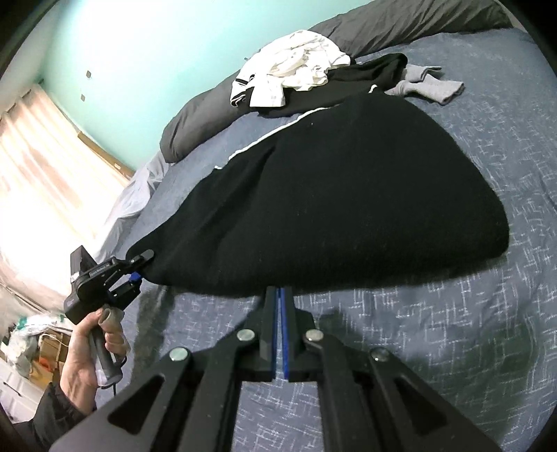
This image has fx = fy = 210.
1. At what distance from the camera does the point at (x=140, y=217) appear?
91.4cm.
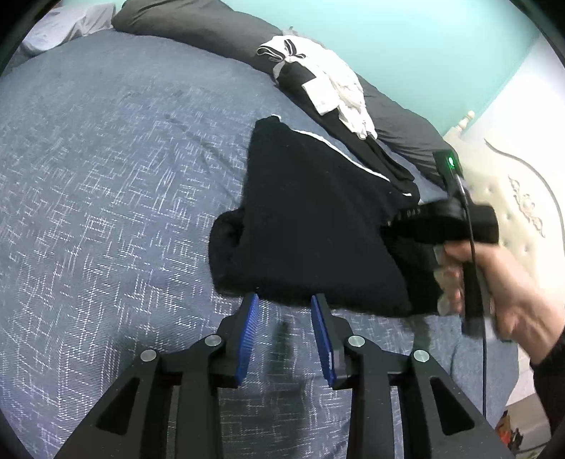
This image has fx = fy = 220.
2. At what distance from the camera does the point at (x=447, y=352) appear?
23.9cm.
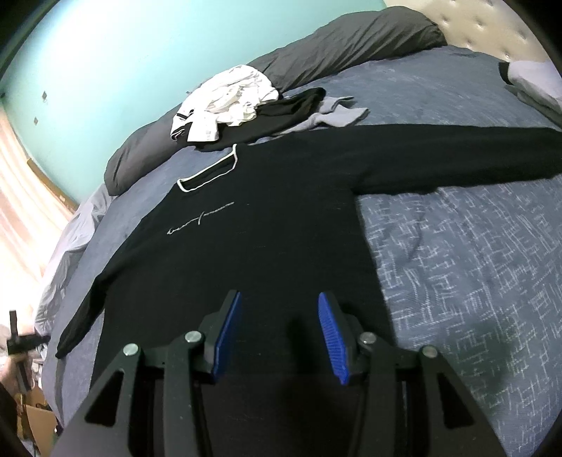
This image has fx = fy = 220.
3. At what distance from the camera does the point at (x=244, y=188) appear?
30.3cm.
